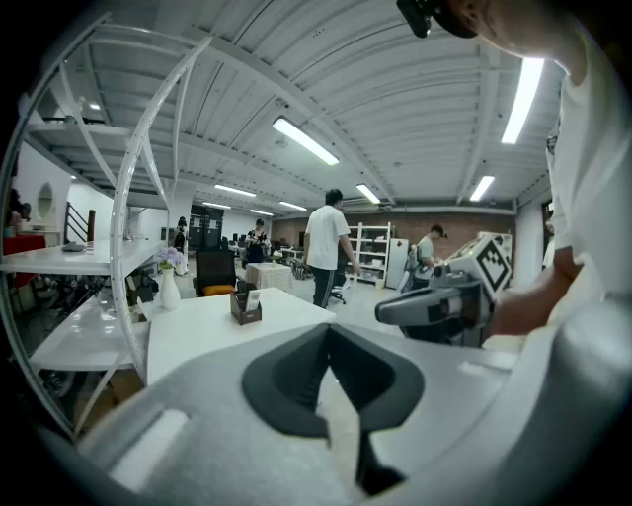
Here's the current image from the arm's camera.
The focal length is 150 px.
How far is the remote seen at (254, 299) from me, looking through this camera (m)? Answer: 0.61 meters.
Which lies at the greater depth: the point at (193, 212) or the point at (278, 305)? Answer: The point at (193, 212).
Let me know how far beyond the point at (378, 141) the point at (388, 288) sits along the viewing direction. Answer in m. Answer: 2.19 meters.
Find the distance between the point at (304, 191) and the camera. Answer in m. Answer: 4.66 meters.
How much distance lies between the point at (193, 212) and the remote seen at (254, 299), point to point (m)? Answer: 6.39 meters.
